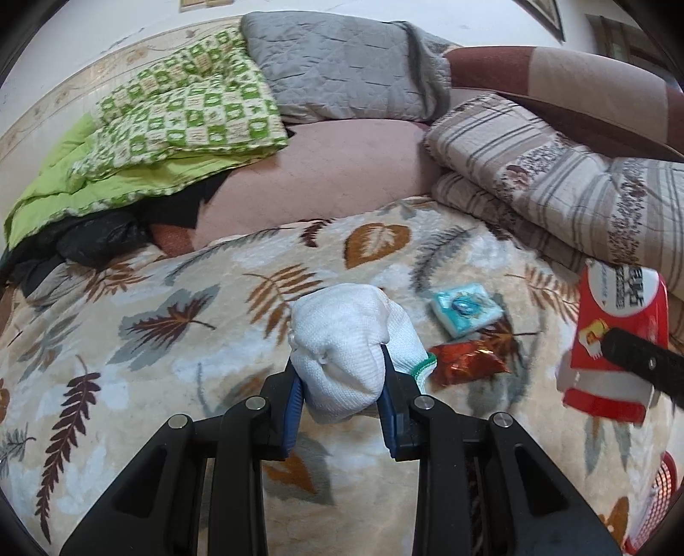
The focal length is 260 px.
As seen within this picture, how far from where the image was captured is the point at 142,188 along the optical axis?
35.6 centimetres

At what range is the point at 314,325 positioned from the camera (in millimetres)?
94

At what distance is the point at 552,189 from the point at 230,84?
66.4cm

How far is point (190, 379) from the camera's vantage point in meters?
0.207

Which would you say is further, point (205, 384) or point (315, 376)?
point (205, 384)

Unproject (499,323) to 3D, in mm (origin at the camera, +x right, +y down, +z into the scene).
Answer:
(187, 46, 266)

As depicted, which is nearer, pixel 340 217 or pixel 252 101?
pixel 252 101

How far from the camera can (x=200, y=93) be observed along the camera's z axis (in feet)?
1.207

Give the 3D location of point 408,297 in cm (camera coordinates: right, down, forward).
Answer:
(8.1, 1.5, 30.4)

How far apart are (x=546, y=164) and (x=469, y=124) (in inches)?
7.89

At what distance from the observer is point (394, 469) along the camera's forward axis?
0.151m

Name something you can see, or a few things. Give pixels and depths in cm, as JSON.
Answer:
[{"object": "shiny orange-red wrapper", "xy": [466, 364], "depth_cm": 20.3}, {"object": "balled white knitted cloth", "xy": [342, 338], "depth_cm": 8.8}, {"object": "green checked quilt", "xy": [180, 116], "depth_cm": 34.8}, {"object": "leaf-patterned blanket", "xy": [128, 385], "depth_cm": 19.0}, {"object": "grey pillow", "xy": [342, 64], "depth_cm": 49.7}, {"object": "teal packet", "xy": [466, 310], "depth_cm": 26.2}]

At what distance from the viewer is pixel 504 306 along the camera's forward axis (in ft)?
0.932

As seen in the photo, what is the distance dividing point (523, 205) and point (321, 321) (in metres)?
0.480

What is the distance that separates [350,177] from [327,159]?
0.064 meters

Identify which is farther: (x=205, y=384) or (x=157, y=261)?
(x=157, y=261)

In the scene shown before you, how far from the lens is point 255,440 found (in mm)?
65

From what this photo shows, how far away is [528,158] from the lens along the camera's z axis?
0.389 meters
